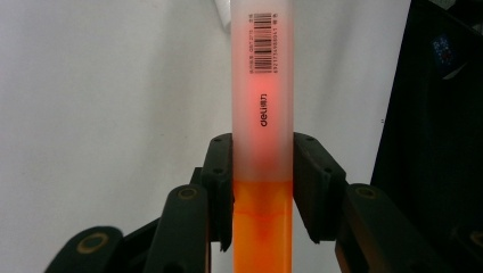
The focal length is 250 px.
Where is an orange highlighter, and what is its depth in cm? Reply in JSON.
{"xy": [262, 25], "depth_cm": 8.1}
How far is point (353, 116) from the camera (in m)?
0.19
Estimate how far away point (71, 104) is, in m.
0.16
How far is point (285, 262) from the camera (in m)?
0.09
